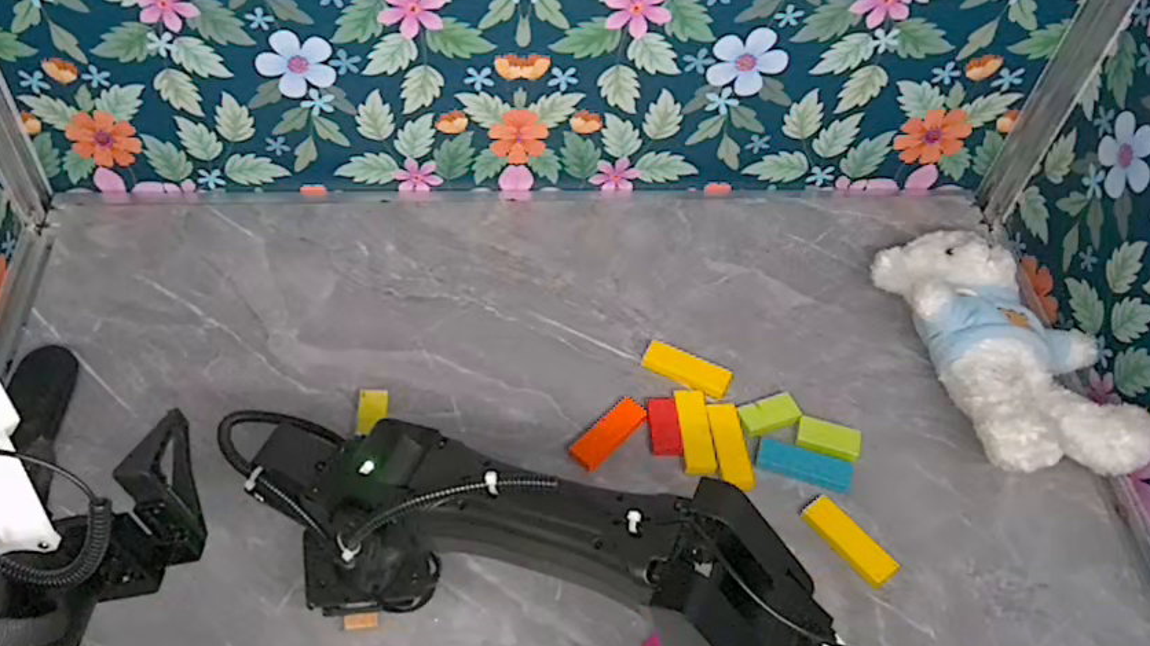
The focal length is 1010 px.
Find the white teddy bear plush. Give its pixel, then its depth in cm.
(989, 338), 98.5 cm
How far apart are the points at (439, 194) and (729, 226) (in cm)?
35.7
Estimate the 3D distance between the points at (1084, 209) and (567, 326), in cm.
58.2
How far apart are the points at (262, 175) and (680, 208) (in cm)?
51.4
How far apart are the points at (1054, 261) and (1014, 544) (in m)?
0.387
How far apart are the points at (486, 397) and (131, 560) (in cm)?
55.8
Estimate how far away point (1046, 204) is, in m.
1.183
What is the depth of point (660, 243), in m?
1.184
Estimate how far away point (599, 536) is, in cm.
58.9
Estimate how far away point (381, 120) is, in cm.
118.2
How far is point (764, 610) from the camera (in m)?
0.593
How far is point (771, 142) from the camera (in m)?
1.206
